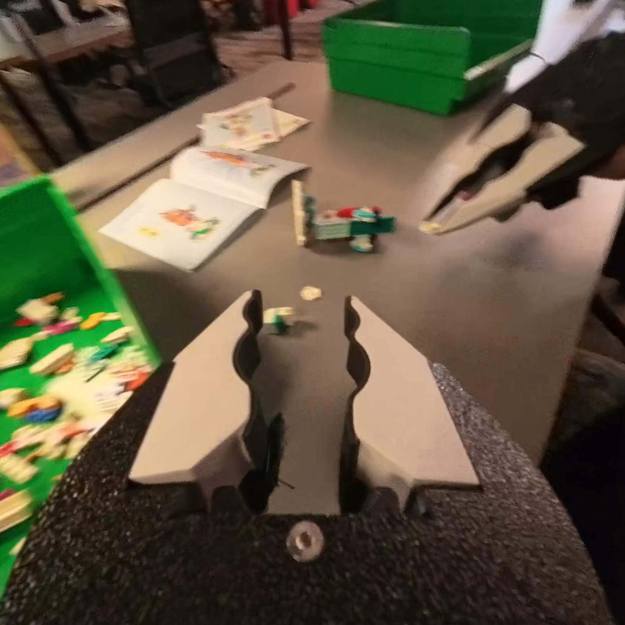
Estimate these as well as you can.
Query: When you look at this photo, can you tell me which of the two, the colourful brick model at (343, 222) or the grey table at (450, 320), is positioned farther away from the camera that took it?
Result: the colourful brick model
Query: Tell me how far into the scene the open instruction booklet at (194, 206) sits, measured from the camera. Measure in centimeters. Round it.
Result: 39 centimeters
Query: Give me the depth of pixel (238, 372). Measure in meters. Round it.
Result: 0.09 meters
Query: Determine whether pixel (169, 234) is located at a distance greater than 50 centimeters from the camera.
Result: no
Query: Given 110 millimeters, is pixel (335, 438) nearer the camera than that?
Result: no
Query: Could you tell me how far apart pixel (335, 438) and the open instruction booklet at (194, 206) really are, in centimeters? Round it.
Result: 33 centimeters
